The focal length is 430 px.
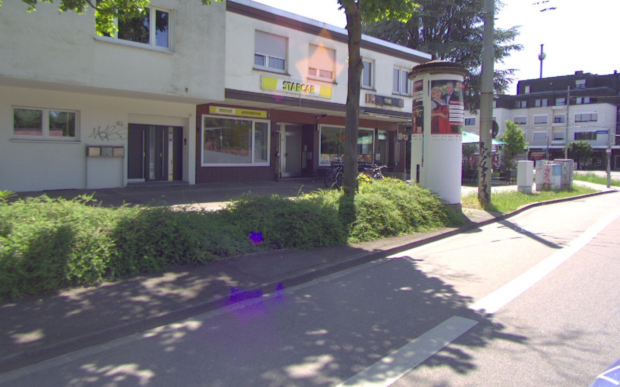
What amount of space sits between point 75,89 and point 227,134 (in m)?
9.78

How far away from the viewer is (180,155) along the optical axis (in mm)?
16463

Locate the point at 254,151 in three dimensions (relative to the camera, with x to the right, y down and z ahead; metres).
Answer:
(-2.43, -1.76, 18.64)

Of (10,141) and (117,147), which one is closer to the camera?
(10,141)

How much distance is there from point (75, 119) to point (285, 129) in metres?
10.1

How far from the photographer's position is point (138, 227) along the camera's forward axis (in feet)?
18.1

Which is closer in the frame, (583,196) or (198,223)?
(198,223)

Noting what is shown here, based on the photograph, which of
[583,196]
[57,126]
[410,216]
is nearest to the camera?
[410,216]

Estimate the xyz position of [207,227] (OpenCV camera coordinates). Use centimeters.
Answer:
(-164, 52, 683)

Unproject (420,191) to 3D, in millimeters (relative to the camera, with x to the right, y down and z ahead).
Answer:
(2557, -59, 10513)

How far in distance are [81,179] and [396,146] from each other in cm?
1794

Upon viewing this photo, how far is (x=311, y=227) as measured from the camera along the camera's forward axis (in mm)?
7461

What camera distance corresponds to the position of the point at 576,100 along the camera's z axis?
7391 cm

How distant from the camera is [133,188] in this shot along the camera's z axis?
1433 cm

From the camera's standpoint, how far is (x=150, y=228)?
5716mm

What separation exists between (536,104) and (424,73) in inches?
2938

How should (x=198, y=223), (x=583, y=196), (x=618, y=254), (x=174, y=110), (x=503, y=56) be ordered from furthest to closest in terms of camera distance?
(x=503, y=56) → (x=583, y=196) → (x=174, y=110) → (x=618, y=254) → (x=198, y=223)

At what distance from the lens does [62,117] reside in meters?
13.1

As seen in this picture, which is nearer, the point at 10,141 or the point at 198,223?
the point at 198,223

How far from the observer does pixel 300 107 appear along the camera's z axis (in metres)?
19.1

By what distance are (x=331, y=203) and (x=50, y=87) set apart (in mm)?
9199

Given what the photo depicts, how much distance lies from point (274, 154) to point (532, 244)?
12.4 metres

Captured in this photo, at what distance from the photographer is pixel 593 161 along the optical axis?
241ft
